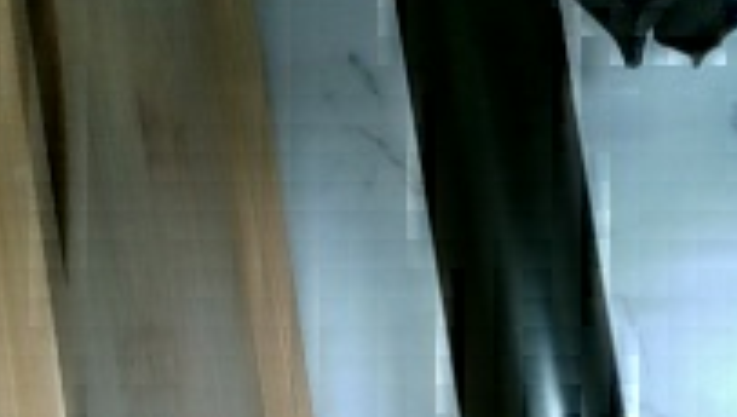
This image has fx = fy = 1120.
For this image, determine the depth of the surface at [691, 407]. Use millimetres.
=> 223 mm.
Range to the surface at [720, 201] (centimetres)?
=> 22.6 cm.
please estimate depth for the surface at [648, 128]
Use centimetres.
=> 23.0 cm.
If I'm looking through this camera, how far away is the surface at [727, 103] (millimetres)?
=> 228 mm.
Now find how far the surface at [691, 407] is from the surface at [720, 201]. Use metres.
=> 0.043 m.
